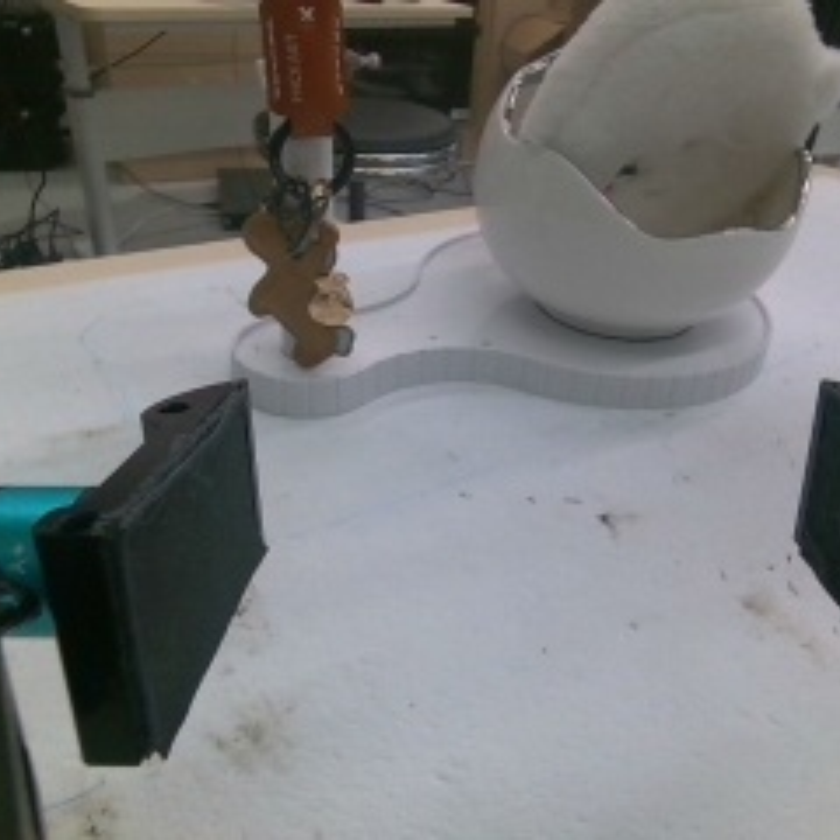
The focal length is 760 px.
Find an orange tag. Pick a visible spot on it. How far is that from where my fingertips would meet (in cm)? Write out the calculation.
Where the fingertips would meet: at (531, 462), depth ~ 11.2 cm
Orange tag: at (306, 85), depth ~ 23.4 cm
Forward = object depth - fingertip depth = 23.4 - 11.2 = 12.2 cm
Right of the fingertips ~ -5.8 cm
Down from the fingertips ~ -11.0 cm
Total distance = sqrt(forward**2 + right**2 + down**2) = sqrt(12.2**2 + (-5.8)**2 + (-11.0)**2) = 17.4 cm
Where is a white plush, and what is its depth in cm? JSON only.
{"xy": [691, 85], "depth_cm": 26.6}
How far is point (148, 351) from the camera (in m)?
0.308
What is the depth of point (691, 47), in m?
0.254
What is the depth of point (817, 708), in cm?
19.1
